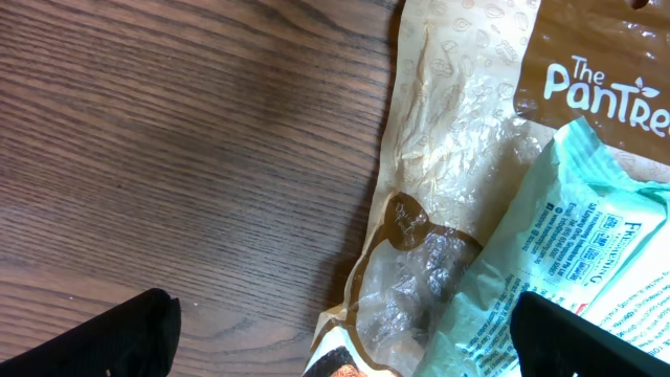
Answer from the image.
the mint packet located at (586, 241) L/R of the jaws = right
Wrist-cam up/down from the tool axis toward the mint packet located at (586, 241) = up
